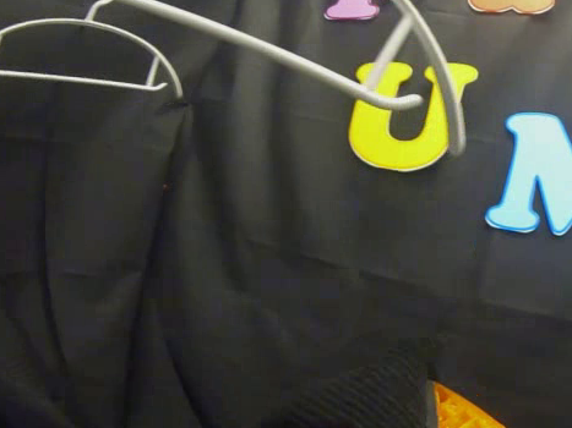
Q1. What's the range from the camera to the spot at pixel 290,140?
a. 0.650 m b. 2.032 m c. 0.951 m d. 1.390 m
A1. c. 0.951 m

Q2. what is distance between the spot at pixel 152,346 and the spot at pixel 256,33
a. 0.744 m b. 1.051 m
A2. b. 1.051 m

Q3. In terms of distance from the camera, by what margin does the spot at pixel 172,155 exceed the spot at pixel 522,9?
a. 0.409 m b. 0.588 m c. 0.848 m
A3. a. 0.409 m

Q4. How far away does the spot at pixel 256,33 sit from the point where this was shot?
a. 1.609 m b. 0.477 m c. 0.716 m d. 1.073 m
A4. d. 1.073 m

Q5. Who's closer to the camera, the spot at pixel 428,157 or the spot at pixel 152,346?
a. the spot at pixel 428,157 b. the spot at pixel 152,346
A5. a. the spot at pixel 428,157

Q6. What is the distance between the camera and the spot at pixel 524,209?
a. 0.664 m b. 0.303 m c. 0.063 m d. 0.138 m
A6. a. 0.664 m

